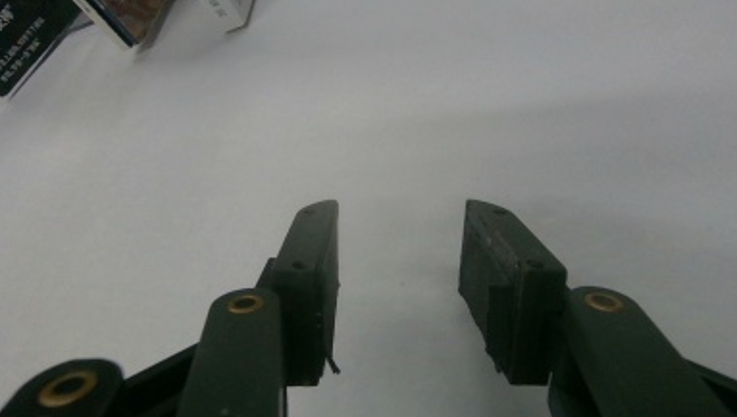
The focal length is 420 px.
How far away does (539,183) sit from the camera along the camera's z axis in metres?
0.13

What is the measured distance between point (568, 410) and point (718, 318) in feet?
0.20

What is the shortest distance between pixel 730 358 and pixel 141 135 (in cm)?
25.4

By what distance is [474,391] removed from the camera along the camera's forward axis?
11.0 centimetres

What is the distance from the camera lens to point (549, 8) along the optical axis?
6.43 inches

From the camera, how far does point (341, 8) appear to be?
21.3 cm

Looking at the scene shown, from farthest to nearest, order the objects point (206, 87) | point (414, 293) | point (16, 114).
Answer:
point (16, 114)
point (206, 87)
point (414, 293)

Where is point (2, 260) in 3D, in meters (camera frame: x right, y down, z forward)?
(-0.193, 0.027, 0.217)

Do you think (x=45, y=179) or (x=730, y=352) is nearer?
(x=730, y=352)

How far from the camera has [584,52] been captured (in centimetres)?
14.8

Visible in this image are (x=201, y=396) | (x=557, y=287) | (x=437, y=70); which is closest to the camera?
(x=201, y=396)

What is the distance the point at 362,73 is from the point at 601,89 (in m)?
0.09

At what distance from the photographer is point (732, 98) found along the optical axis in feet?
0.40

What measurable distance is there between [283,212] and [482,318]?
0.308 ft

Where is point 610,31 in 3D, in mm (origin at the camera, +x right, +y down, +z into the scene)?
(86, -63, 148)

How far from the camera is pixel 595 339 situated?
0.06m

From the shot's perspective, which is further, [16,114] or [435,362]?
[16,114]

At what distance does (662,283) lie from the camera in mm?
106

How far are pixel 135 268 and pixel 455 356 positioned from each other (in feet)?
0.46

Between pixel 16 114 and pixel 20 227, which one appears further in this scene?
pixel 16 114

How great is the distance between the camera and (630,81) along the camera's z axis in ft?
0.45

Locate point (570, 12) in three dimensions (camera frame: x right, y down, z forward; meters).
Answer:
(0.077, -0.075, 0.158)
